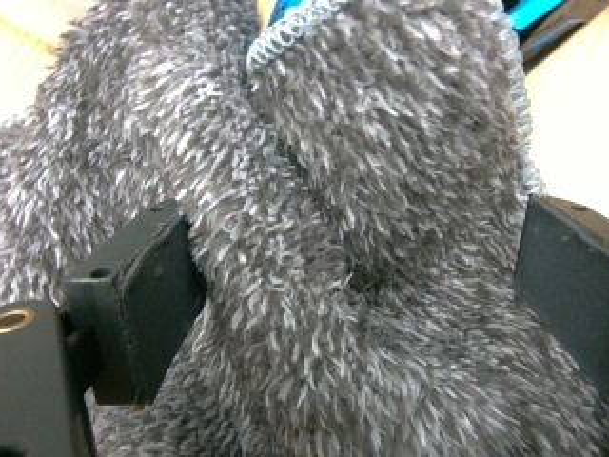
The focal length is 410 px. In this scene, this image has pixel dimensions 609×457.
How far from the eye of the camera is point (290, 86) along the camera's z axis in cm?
12.4

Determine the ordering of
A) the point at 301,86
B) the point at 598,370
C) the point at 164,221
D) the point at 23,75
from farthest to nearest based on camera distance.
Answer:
1. the point at 23,75
2. the point at 301,86
3. the point at 164,221
4. the point at 598,370

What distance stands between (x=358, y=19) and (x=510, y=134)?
0.06 m

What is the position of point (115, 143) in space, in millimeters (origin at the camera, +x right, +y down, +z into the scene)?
(-60, -27, 135)

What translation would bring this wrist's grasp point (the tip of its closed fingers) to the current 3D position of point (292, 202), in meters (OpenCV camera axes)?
(-0.022, -0.009, 0.008)

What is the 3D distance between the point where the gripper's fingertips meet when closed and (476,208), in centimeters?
3.3

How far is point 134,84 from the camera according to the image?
13.8cm

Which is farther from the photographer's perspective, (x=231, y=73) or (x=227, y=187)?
(x=231, y=73)

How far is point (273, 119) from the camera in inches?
4.99

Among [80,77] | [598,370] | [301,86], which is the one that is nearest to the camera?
[598,370]

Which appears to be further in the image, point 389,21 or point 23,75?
point 23,75

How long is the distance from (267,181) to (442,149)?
50mm

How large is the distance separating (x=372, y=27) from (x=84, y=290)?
9.9 centimetres

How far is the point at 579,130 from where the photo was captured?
0.396 ft

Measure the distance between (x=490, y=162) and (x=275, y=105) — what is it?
66 mm

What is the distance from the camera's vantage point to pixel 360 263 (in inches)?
4.65

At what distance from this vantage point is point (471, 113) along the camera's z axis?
11.4 centimetres

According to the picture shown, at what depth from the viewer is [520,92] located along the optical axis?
11.9 cm

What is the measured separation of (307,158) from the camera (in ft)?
0.40

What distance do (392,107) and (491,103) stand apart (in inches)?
1.11

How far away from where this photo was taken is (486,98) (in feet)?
0.37

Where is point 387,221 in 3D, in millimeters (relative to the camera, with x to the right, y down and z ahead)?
(24, -2, 116)

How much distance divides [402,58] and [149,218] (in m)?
0.08

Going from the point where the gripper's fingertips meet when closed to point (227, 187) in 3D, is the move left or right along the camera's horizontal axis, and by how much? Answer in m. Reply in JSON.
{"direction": "left", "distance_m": 0.039}

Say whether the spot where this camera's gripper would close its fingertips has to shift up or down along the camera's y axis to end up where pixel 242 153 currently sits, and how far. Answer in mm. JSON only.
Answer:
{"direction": "up", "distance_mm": 23}

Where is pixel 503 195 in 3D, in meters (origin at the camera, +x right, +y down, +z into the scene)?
(0.057, -0.010, 0.115)

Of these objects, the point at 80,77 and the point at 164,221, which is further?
the point at 80,77
